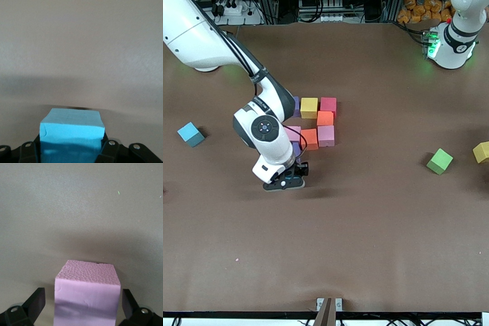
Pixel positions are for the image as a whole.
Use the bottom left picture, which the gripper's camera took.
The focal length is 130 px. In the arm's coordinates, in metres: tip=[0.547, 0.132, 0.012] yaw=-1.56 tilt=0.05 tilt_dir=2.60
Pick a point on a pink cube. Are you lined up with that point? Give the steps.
Pink cube: pixel (88, 296)
Where the gripper would land: (83, 295)
Gap right in the image: about 0.008 m
Gap up in the image: about 0.021 m
Image right, in the arm's axes = (cos(yaw), sin(yaw)) = (cos(-1.56), sin(-1.56)) = (0.011, -1.000)
Image up, in the arm's axes = (-sin(yaw), cos(yaw)) = (1.000, 0.011)
Move = gap right * image right + gap up * image up = 0.008 * (0.011, -1.000) + 0.021 * (1.000, 0.011) = (0.021, -0.008) m
Goal = tip + move = (0.547, 0.132) + (0.021, -0.008) = (0.568, 0.124) m
Length of the move = sqrt(0.021^2 + (-0.008)^2) = 0.022 m
Lined up (within 0.02 m)? 0.022 >= 0.02, so no
